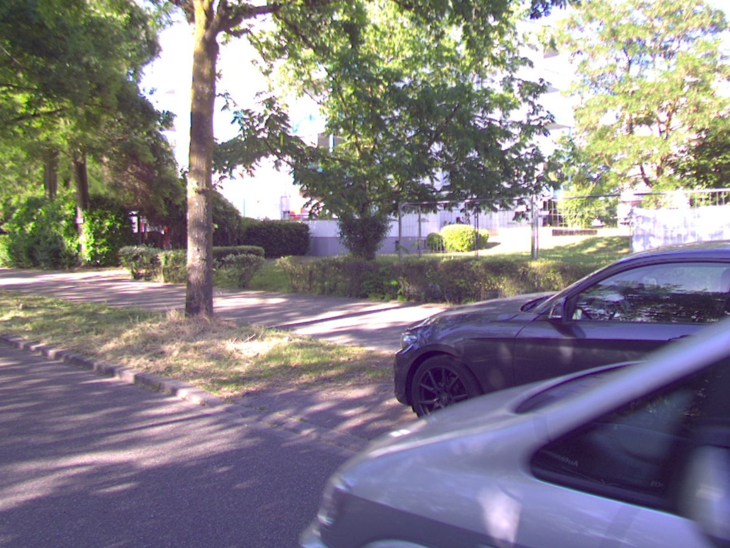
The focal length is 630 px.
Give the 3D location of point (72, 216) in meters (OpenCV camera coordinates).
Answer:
(-11.41, -2.21, 25.32)

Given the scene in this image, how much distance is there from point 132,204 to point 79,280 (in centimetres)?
590

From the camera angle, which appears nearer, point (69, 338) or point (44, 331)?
point (69, 338)

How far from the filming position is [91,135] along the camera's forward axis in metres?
23.7

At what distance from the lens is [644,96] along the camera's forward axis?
24.7 m

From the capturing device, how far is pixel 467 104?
15.6 m

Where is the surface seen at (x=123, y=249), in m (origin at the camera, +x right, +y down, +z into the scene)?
(-9.53, -1.01, 25.54)

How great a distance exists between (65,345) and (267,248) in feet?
67.9

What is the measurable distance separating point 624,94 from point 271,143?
19.5 m

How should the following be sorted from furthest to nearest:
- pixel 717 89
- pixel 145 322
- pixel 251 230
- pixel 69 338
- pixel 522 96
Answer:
pixel 251 230, pixel 717 89, pixel 522 96, pixel 145 322, pixel 69 338

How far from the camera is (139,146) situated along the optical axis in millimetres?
23532

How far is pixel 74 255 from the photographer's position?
2514 centimetres

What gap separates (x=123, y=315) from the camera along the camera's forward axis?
11.9 meters

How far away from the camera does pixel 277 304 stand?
13.6 metres

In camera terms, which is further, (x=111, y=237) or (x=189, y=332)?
(x=111, y=237)

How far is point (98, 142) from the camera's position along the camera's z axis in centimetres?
2357

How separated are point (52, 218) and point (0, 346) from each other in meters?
17.8

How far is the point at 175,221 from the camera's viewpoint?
26497 mm

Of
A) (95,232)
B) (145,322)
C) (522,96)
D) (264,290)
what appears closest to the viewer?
(145,322)

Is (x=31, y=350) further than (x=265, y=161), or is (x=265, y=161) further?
(x=265, y=161)

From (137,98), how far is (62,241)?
7.49 m

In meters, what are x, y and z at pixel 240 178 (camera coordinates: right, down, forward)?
(-4.02, -3.05, 20.58)

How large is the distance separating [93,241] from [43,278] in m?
2.12
